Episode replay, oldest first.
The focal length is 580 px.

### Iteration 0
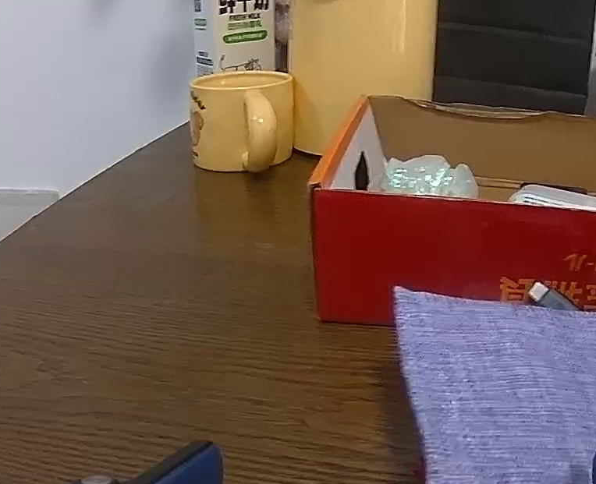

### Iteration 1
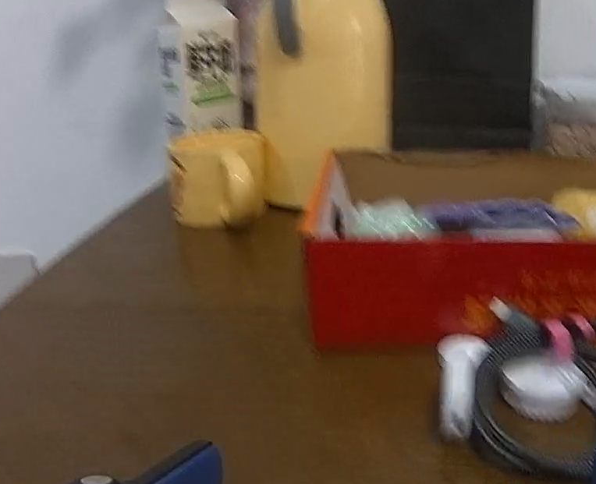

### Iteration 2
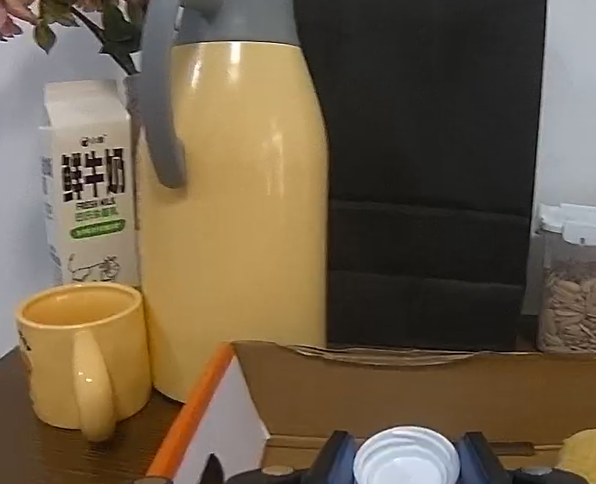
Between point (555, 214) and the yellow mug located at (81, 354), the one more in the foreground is the yellow mug located at (81, 354).
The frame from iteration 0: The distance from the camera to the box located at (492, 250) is 9.9 inches.
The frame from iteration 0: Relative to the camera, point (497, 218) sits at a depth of 9.6 inches.
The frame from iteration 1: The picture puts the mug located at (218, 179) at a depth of 21.0 inches.
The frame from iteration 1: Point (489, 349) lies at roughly 10.6 inches from the camera.
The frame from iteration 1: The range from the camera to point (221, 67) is 25.6 inches.
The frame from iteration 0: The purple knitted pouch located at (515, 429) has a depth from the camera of 6.0 inches.
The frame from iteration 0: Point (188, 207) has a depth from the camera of 17.4 inches.
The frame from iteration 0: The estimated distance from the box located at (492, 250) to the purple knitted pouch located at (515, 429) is 4.5 inches.
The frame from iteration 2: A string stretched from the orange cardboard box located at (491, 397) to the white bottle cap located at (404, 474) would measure 8.6 inches.
